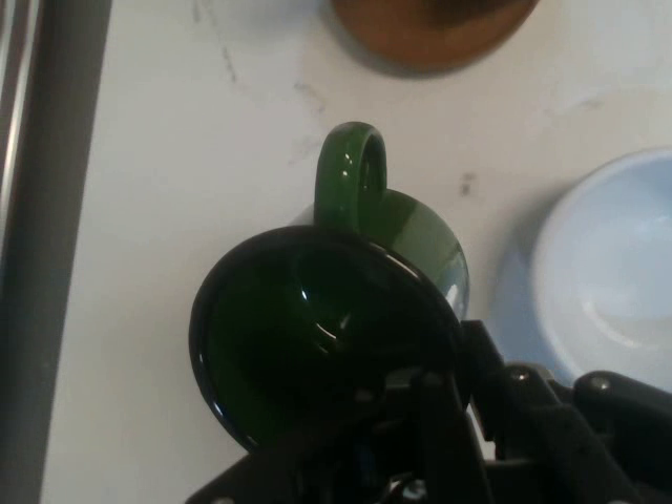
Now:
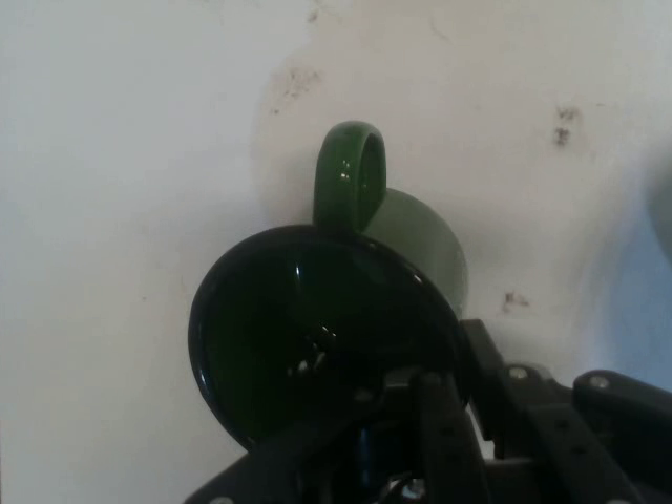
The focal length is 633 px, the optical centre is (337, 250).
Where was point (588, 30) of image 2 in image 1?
[482, 130]
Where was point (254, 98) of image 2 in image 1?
[279, 153]
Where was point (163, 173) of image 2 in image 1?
[211, 198]
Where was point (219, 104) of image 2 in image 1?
[256, 156]
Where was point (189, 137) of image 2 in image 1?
[232, 175]
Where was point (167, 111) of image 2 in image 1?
[219, 158]
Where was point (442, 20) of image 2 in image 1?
[399, 117]
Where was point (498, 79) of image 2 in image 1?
[430, 154]
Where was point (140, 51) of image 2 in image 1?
[206, 119]
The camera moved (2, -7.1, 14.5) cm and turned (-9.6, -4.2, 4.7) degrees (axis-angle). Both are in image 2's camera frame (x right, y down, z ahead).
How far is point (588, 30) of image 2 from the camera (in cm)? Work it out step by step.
In image 1: (482, 130)
Lens distortion: small
Corrected for the turn = (482, 130) rotated by (9.6, 4.2, -4.7) degrees = (525, -3)
Disparity in x = 525 - 588 = -63 px
Pixels from centre = 525 - 337 = 188 px
Depth = (focal length * move right - pixels from centre * move ahead) / disparity = (633 * 2 - 188 * 14.5) / (-63) = (1266 - 2726) / (-63) = -1460 / (-63) = 23.2 cm
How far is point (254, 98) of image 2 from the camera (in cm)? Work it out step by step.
In image 1: (279, 153)
Lens distortion: small
Corrected for the turn = (279, 153) rotated by (9.6, 4.2, -4.7) degrees = (312, 45)
Disparity in x = 312 - 254 = 58 px
Pixels from centre = 312 - 337 = -25 px
Depth = (focal length * move right - pixels from centre * move ahead) / disparity = (633 * 2 - (-25) * 14.5) / 58 = (1266 - (-362.5)) / 58 = 1628.5 / 58 = 28.1 cm
